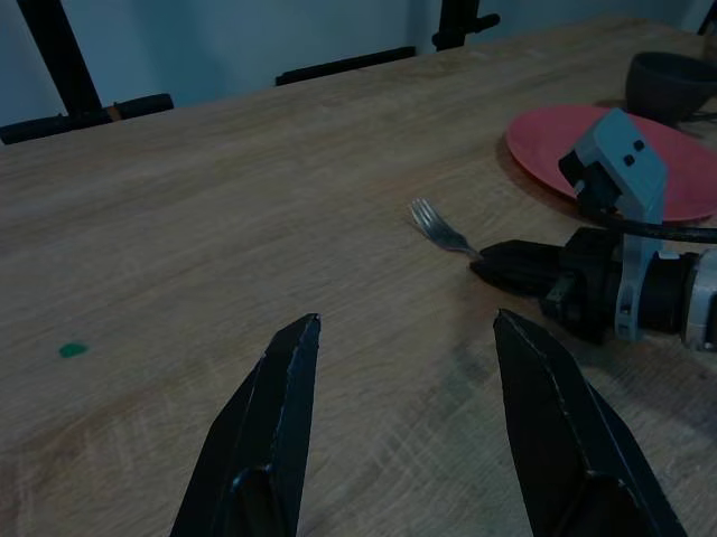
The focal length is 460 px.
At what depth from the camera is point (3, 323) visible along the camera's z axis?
0.287 metres

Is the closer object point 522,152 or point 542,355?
point 542,355

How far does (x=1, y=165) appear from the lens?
1.326ft

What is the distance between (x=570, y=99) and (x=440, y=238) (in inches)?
13.51

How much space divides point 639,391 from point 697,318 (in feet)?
0.215

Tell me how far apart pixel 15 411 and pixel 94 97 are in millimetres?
545

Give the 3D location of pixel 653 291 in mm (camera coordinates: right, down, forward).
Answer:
(160, 13, 249)

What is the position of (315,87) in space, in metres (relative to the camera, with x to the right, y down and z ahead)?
(-0.056, -0.214, 0.542)

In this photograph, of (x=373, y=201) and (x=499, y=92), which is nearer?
(x=373, y=201)

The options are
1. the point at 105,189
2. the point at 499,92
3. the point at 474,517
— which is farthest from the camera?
the point at 499,92

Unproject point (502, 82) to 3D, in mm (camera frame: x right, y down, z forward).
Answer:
(182, -242, 592)

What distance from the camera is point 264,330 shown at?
0.298 m

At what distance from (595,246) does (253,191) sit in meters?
0.273

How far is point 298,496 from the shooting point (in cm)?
7.8

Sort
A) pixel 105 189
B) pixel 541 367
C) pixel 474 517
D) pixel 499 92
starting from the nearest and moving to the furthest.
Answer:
pixel 541 367
pixel 474 517
pixel 105 189
pixel 499 92

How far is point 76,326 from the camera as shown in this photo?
0.290 meters

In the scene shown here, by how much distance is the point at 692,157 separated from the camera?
448 mm

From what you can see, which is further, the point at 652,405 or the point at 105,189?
the point at 105,189

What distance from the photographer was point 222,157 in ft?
1.432

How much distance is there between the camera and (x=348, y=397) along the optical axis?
26.3 cm

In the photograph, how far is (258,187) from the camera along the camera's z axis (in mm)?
405

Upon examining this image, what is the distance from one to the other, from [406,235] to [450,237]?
0.036m

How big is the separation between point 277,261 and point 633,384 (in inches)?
9.89
